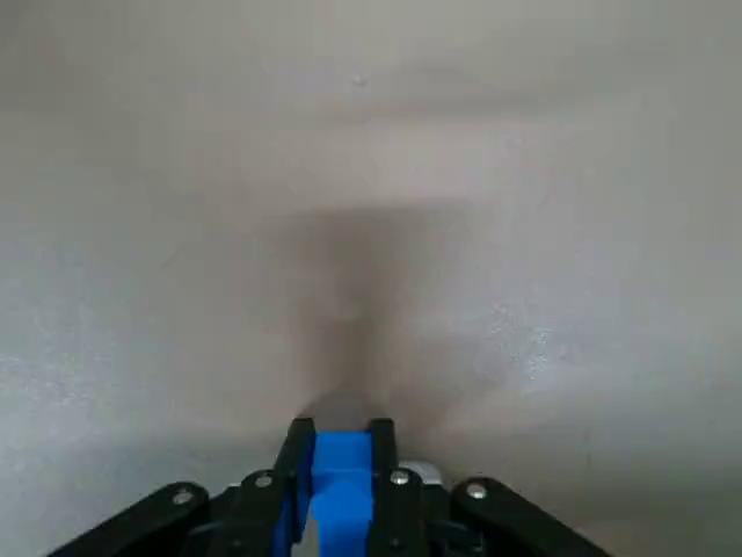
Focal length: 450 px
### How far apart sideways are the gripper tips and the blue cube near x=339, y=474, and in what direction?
Left by 0.001 metres

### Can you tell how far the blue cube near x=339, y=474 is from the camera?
0.130 metres

